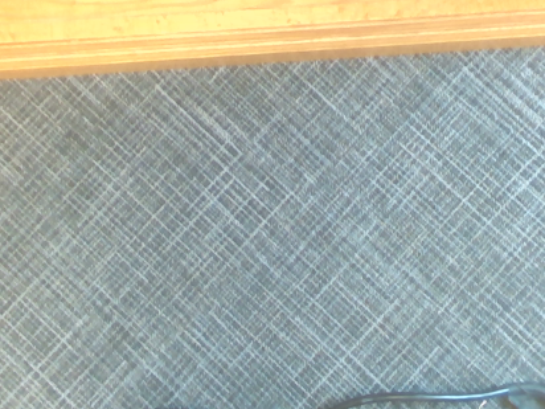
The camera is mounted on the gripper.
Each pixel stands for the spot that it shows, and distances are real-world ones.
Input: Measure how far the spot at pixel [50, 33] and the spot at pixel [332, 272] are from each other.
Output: Around 40.4 cm
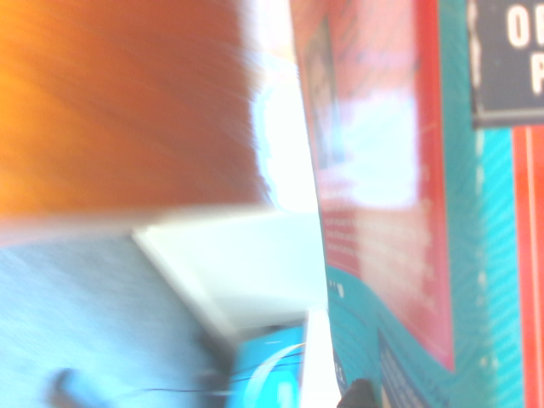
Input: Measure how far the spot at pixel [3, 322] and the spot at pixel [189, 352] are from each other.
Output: Around 80.8 cm
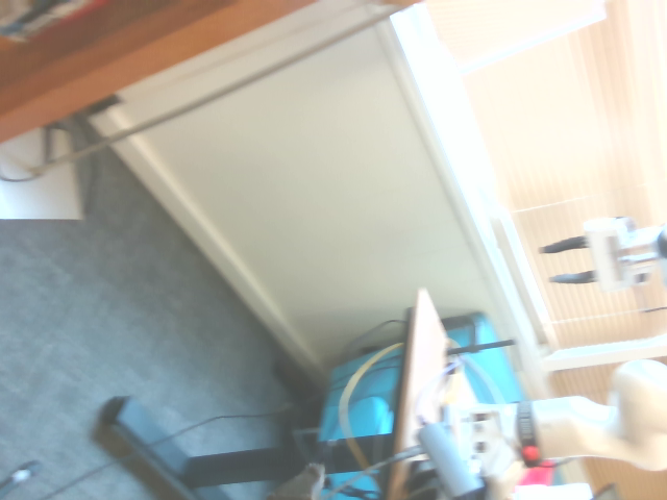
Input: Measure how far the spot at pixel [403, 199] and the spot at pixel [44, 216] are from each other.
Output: Around 87.7 cm
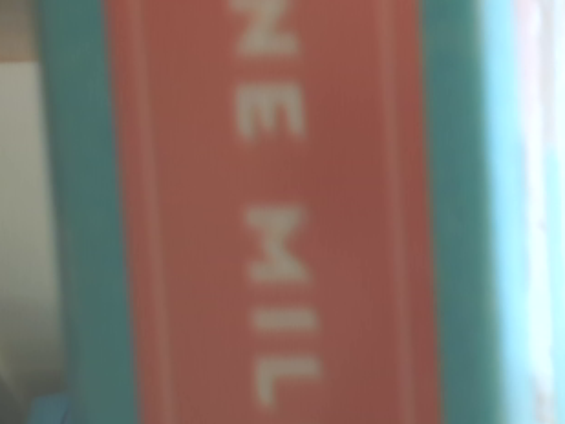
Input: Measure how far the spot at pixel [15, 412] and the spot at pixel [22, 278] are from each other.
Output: Around 38.5 cm
